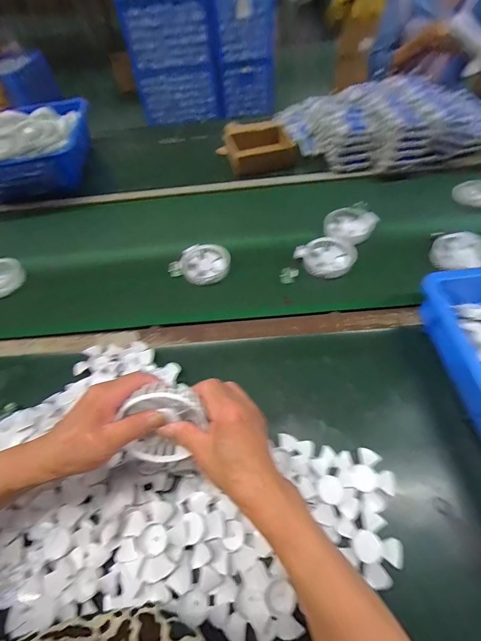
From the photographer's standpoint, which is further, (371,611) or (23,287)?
(23,287)

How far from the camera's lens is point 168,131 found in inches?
37.46

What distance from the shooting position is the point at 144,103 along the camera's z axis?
7.520 feet

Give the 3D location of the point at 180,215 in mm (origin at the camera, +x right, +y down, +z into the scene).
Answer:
(-160, -281, 800)

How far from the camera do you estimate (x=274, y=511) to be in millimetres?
254

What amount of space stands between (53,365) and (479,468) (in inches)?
25.26

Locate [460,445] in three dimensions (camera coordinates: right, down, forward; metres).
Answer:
(0.303, 0.172, 0.415)

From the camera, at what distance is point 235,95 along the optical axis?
231.2 centimetres

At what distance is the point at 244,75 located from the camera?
223.0cm

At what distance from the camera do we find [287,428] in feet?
1.416

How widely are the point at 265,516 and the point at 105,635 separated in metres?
0.187

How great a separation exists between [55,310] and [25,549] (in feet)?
1.200

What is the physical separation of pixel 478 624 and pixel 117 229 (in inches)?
37.66

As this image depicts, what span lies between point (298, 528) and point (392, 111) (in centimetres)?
87.1

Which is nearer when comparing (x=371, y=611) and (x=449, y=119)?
(x=371, y=611)

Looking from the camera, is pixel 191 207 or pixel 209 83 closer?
pixel 191 207

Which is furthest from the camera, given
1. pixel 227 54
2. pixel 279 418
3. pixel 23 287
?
pixel 227 54

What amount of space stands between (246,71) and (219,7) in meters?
0.460

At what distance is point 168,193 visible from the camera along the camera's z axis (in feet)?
2.519

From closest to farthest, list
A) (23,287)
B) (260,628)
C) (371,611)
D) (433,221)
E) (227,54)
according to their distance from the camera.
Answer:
(371,611)
(260,628)
(23,287)
(433,221)
(227,54)

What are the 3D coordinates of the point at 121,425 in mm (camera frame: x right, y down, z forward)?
(-113, 99, 286)

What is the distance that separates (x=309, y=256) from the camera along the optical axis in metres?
0.595

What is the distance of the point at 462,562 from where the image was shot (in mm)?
351
